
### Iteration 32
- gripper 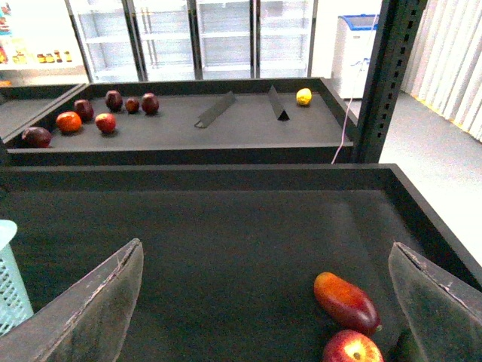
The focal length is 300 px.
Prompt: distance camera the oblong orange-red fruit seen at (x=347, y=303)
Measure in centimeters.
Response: About 47.3 centimeters.

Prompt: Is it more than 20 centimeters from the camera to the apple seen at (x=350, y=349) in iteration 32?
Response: Yes.

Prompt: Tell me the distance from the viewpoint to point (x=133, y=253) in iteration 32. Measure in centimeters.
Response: About 8.9 centimeters.


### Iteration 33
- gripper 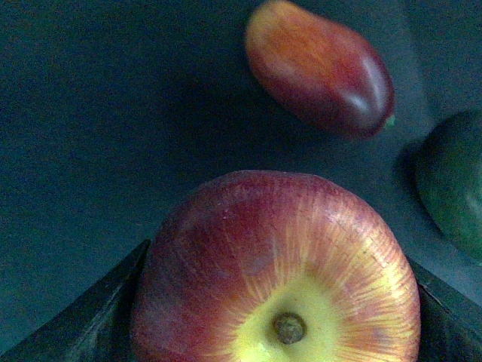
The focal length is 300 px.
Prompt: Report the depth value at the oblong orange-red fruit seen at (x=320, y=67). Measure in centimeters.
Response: About 17.7 centimeters.

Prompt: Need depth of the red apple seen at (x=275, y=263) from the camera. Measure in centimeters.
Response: About 6.2 centimeters.

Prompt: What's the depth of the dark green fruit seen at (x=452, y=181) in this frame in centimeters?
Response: About 17.6 centimeters.

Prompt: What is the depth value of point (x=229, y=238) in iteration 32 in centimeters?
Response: About 67.7 centimeters.

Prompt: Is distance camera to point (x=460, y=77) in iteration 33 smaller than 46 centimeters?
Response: Yes.

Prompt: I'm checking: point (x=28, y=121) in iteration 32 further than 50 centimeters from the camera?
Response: Yes.

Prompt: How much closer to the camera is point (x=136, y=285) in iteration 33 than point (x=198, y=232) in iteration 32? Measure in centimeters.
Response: 61.8 centimeters.

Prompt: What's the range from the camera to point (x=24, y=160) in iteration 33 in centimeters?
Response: About 22.5 centimeters.

